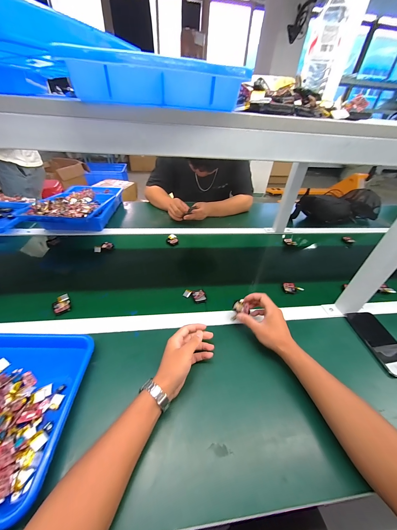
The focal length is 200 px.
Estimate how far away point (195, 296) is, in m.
0.57
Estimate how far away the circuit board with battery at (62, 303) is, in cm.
51.6
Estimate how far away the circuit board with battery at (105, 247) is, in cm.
72.6
